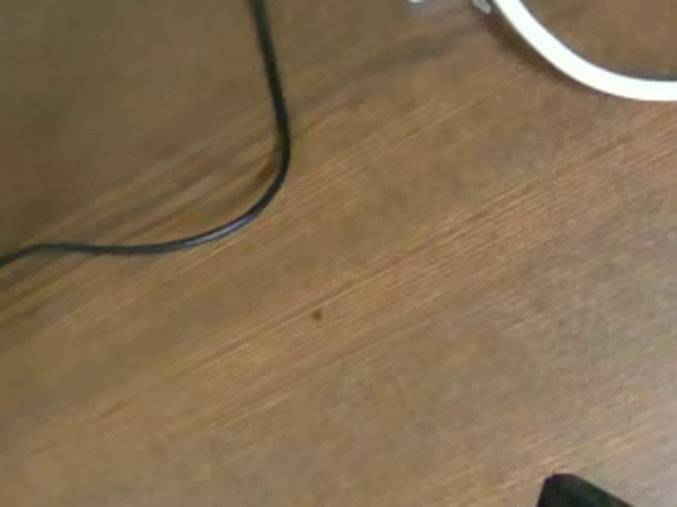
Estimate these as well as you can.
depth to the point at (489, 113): 36 cm
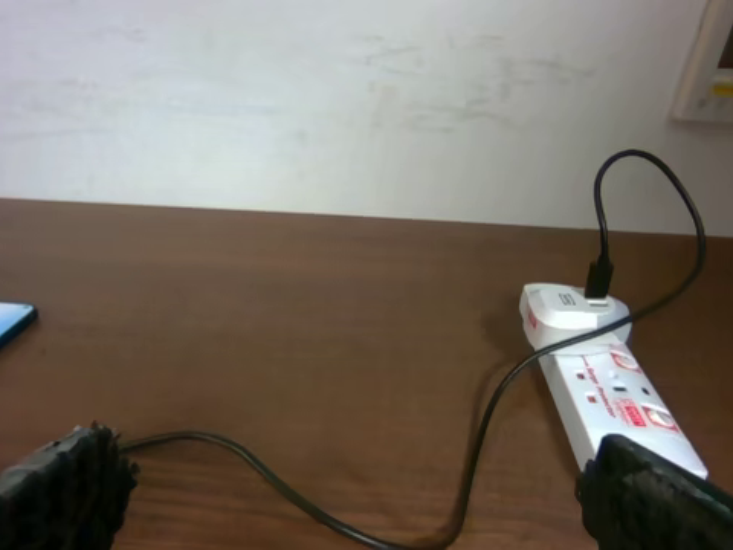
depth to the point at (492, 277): 51 cm
